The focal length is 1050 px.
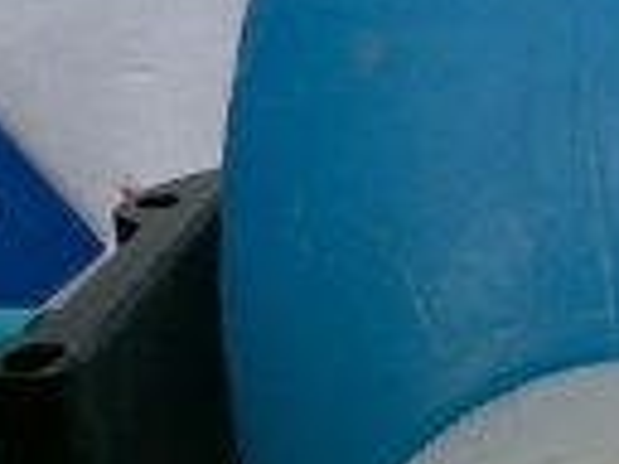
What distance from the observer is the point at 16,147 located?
0.245 metres

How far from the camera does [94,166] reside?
246 millimetres

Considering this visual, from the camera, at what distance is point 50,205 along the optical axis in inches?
9.46

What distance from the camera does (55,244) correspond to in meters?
0.234

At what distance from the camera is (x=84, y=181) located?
0.247 m
